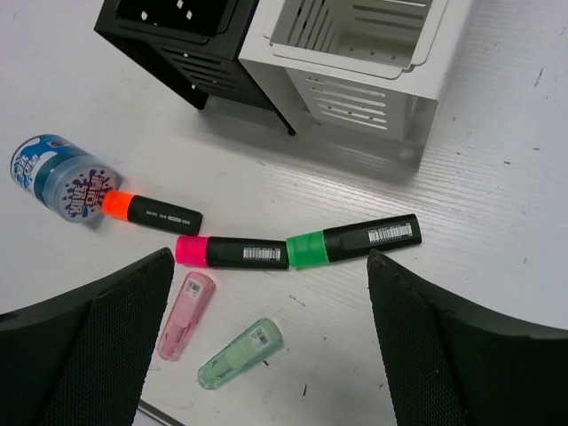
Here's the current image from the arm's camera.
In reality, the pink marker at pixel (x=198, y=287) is 2.5cm wide.
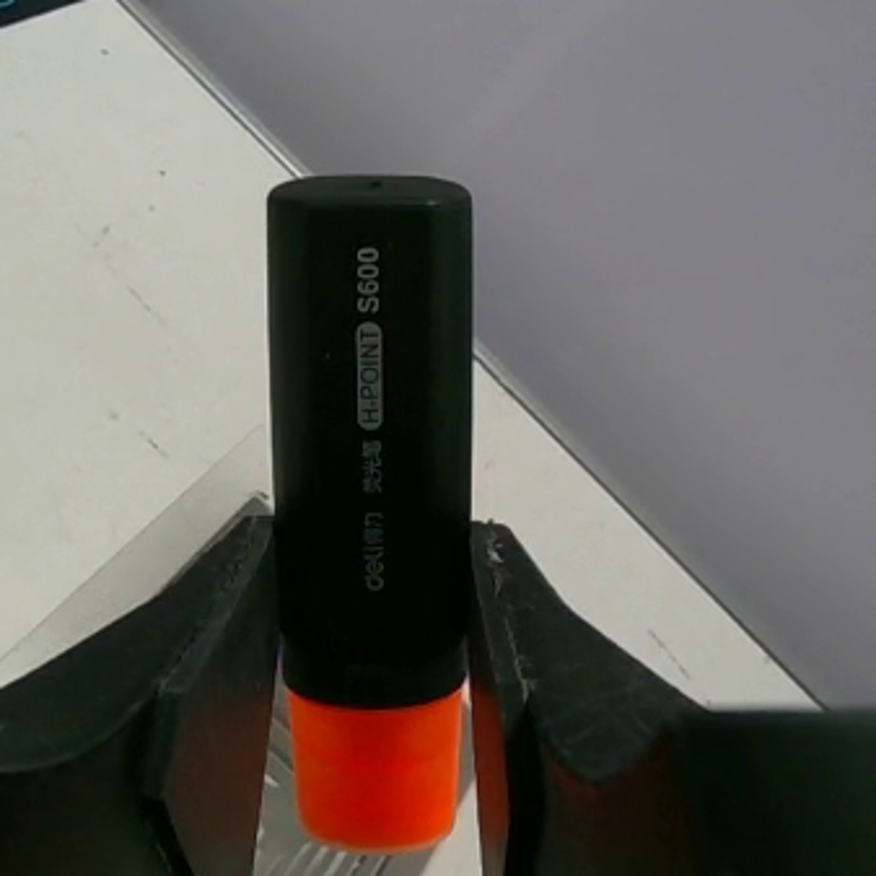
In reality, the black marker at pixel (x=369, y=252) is 2.5cm wide.
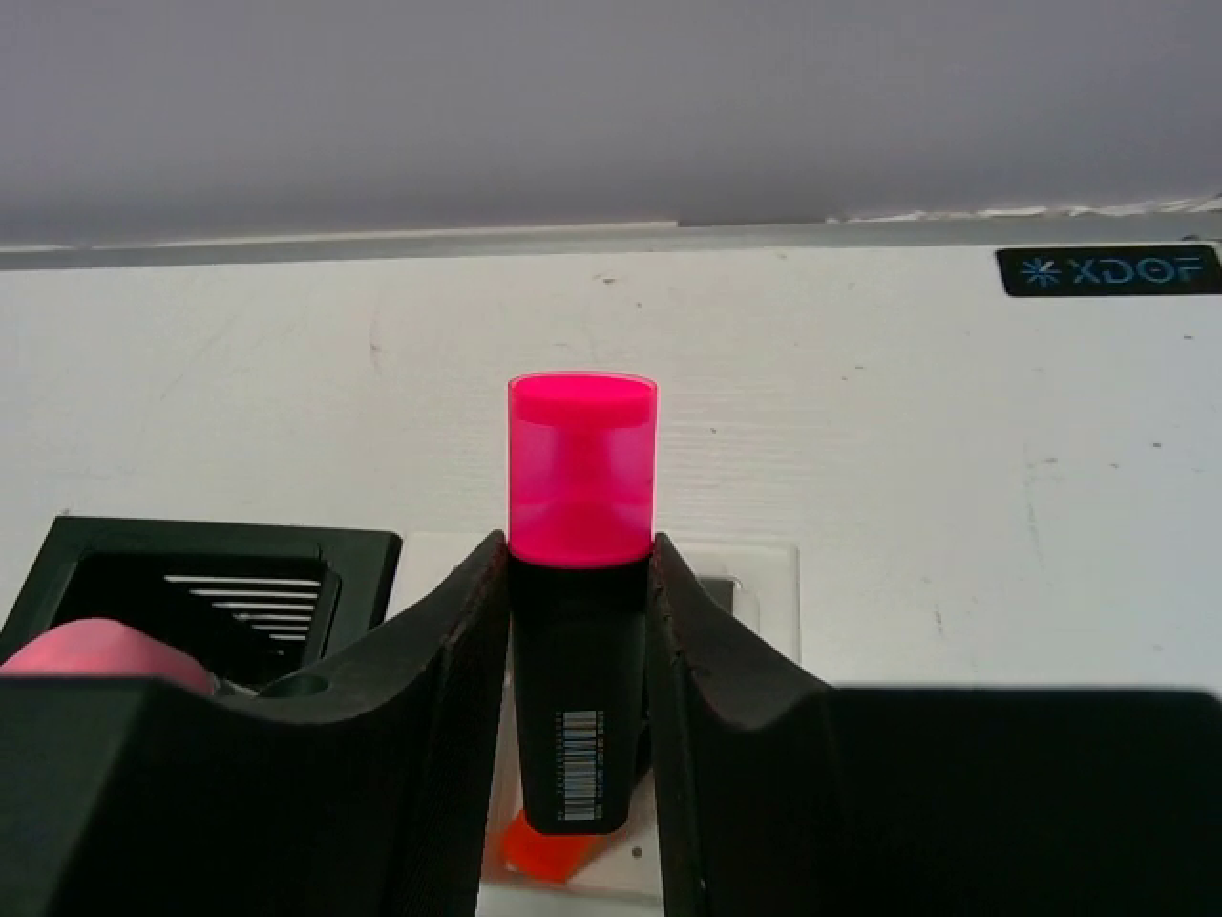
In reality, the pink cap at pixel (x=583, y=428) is 2.5cm wide.
